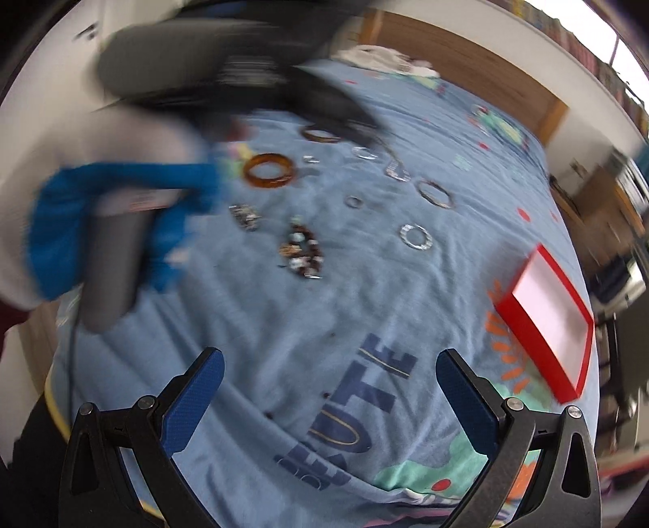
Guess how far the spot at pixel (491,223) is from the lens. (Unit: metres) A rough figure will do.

0.38 metres

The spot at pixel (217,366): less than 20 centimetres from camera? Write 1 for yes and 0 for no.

1

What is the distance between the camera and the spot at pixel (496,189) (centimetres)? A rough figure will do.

48 centimetres

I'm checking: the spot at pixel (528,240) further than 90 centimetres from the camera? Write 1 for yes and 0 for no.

0

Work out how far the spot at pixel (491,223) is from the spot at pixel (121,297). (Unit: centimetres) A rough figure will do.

50 centimetres

